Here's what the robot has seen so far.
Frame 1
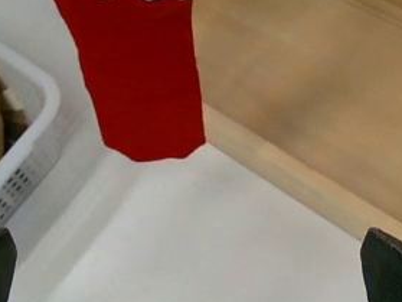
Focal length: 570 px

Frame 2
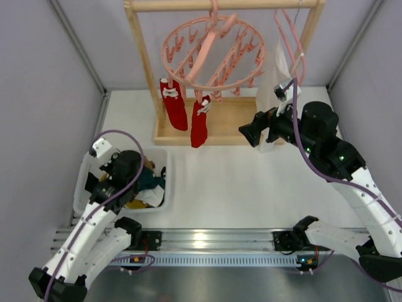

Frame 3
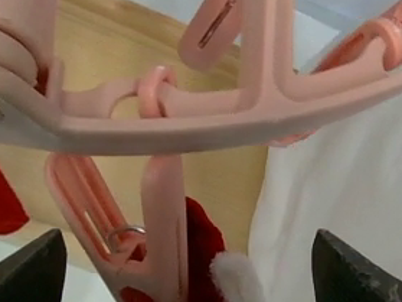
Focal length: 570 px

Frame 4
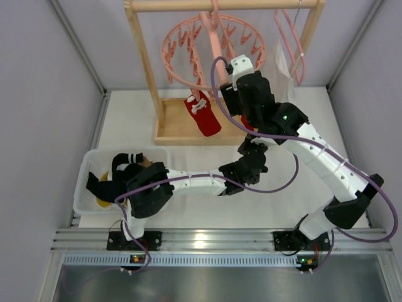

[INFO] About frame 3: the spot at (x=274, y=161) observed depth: 53 cm
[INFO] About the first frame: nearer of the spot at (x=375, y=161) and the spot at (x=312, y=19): the spot at (x=375, y=161)
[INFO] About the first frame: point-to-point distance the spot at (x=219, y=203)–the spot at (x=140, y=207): 8 cm
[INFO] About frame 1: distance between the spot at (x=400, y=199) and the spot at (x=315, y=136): 10 cm
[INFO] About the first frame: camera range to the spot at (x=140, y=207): 56 cm
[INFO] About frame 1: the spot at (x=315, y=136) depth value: 56 cm
